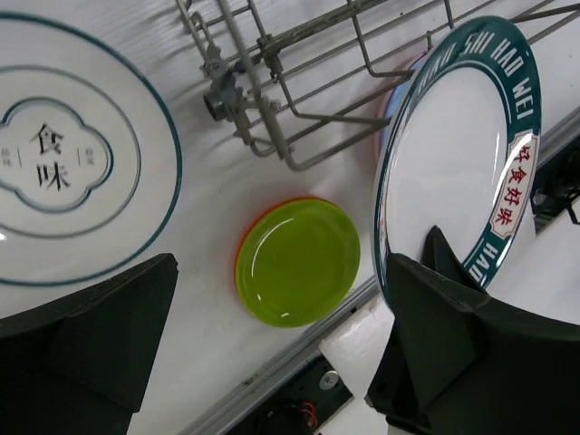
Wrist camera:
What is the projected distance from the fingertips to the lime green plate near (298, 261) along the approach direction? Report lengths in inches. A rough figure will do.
5 in

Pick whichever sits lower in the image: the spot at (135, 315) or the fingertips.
The spot at (135, 315)

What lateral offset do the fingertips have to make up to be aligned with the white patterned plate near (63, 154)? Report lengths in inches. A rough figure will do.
Left 7 in

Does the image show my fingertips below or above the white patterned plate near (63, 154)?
Below

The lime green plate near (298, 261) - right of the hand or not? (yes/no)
Yes

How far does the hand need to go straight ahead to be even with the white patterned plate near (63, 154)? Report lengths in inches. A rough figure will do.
5 in

